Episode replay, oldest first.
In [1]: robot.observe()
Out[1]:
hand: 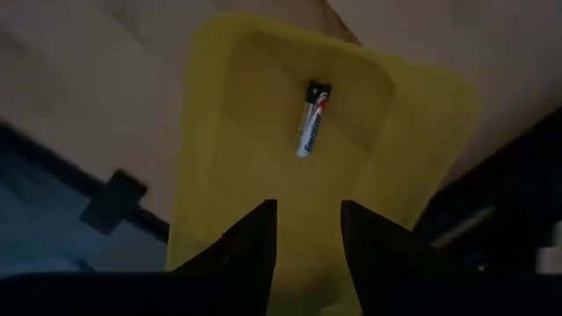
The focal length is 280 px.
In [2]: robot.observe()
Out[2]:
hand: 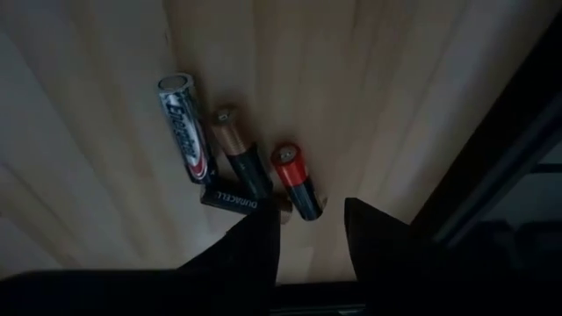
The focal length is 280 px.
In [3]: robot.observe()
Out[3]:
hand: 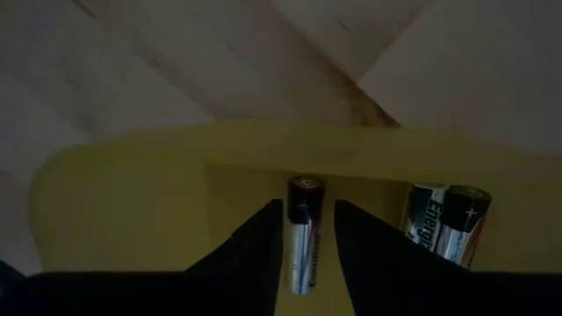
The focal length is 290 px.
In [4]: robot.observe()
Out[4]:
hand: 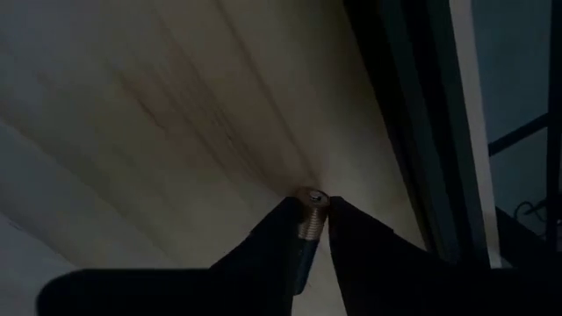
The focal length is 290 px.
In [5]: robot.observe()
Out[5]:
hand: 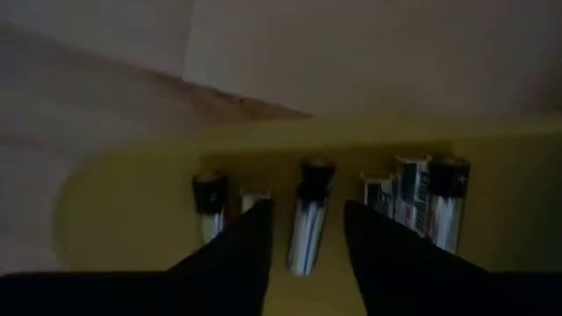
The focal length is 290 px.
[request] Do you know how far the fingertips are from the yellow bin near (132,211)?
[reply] about 0.084 m
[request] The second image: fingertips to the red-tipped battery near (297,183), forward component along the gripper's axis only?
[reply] about 0.027 m
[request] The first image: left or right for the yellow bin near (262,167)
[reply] left
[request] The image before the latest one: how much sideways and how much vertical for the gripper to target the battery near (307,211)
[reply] left 0.001 m; down 0.004 m
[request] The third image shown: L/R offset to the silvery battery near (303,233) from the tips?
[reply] left 0.003 m
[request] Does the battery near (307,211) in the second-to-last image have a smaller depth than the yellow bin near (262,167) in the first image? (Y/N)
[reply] Y
